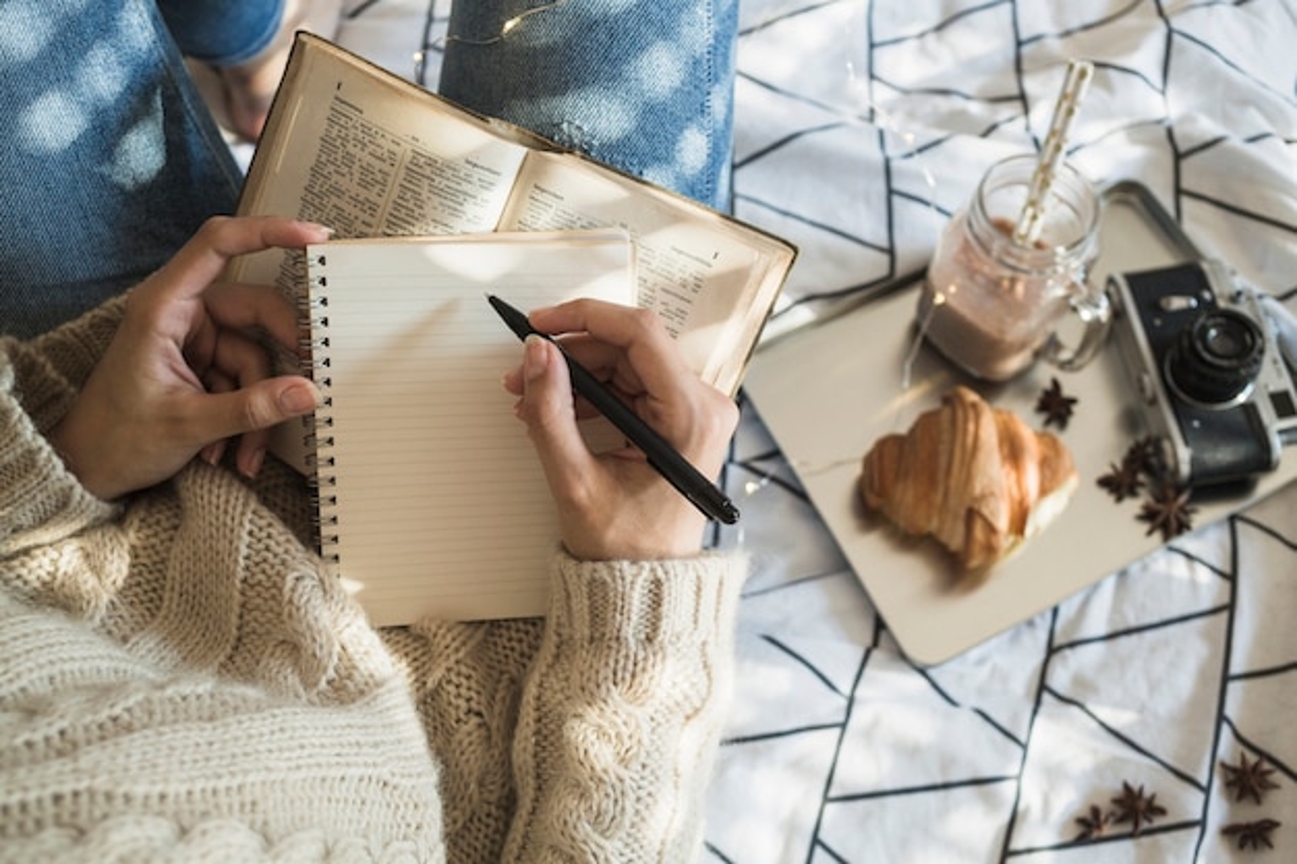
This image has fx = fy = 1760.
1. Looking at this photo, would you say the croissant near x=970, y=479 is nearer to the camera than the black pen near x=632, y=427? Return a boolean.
False
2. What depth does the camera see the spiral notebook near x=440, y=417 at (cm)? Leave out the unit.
89.2
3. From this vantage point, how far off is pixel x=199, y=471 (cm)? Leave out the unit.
88.6
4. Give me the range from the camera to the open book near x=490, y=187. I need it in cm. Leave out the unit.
91.7
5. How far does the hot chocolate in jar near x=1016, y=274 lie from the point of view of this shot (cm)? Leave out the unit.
102.2
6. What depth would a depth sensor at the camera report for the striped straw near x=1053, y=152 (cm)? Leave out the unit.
96.5
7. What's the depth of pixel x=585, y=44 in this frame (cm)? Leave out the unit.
94.5
